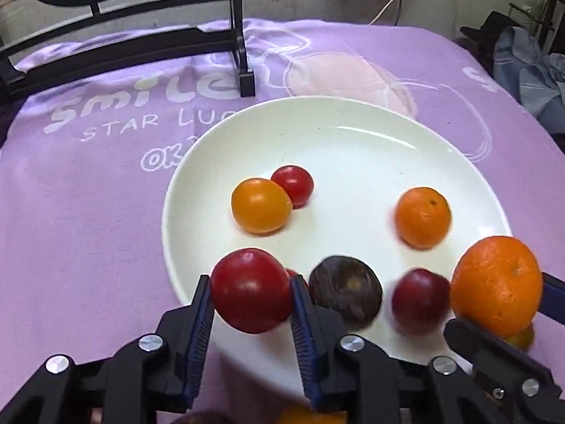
To bring the red tomato at (251, 291) to the white plate at (355, 139), is the motion to the right or to the left in the image? Answer: right
Is the gripper opening of 2 inches too narrow to fit around the red tomato at (251, 291)? Yes or no? Answer: No.
The red tomato at (251, 291) is fixed. To meet it, should the white plate at (355, 139) go farther from the camera or closer to the camera? Reply with one of those two words. Answer: closer
